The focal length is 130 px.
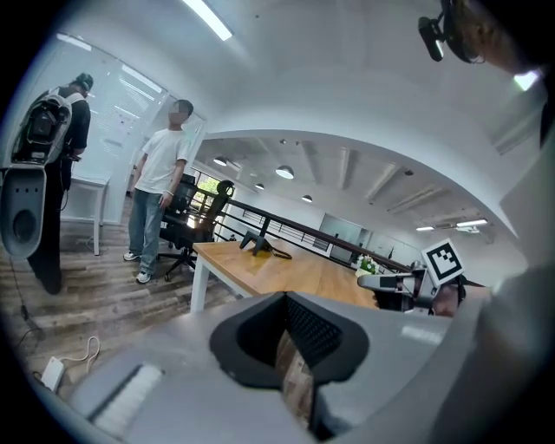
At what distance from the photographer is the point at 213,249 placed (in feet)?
1.87

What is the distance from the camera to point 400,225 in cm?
466.8

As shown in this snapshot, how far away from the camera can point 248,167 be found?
580.0cm

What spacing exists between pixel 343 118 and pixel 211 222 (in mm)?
2007

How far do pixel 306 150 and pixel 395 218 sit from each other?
16.128ft

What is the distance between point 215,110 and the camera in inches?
80.37

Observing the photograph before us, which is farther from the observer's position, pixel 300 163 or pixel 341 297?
pixel 300 163

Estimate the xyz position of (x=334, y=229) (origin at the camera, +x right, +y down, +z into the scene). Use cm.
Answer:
(263.5, 24.3, 611.1)

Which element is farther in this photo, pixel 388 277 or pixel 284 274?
pixel 284 274

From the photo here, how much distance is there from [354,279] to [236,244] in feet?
2.81

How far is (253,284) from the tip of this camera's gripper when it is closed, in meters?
0.37

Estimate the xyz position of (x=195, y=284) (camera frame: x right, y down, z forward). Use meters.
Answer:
(-0.421, 0.298, 0.556)

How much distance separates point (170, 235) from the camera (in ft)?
3.62

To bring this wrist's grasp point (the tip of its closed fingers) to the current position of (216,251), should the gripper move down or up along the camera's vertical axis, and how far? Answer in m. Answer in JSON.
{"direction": "down", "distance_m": 0.070}

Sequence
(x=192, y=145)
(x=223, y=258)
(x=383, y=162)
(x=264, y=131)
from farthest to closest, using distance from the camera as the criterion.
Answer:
(x=383, y=162), (x=192, y=145), (x=264, y=131), (x=223, y=258)

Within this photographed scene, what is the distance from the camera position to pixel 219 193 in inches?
48.38

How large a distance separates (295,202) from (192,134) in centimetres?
500.0

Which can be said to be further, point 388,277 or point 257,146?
point 257,146

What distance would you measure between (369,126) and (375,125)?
0.07 m

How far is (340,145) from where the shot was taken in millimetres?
1427

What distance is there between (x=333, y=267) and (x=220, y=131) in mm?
2877

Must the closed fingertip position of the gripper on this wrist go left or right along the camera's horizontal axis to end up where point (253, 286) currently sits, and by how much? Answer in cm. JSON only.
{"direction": "left", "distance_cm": 9.8}

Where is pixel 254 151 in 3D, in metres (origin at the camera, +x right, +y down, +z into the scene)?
(-1.037, -2.973, 4.873)

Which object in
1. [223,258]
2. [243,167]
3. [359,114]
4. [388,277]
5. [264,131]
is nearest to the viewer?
[388,277]

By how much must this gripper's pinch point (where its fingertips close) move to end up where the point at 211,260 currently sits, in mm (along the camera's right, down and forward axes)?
(-283, 91, 369)

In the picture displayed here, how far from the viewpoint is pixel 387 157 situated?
1184 mm

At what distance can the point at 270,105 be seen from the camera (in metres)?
1.75
